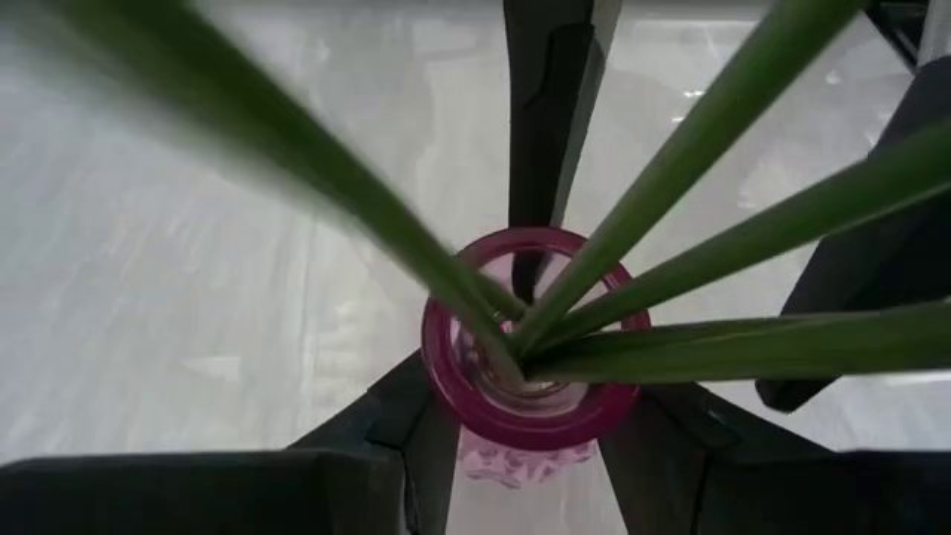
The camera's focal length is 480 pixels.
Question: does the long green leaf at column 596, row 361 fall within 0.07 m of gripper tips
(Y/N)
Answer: Y

